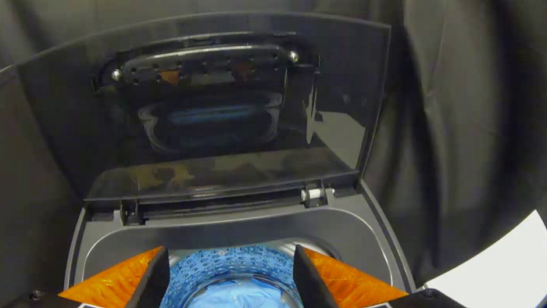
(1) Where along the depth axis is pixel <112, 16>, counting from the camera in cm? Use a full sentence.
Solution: The distance between the camera and pixel <112, 16> comes out to 52.3 cm.
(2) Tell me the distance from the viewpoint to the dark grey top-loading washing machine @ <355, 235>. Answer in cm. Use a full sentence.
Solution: In this image, the depth of the dark grey top-loading washing machine @ <355, 235> is roughly 28.6 cm.
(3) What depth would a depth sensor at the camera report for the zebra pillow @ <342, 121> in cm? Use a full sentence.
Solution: This photo doesn't show any zebra pillow.
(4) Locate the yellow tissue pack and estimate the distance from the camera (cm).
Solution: There isn't a yellow tissue pack in this view.
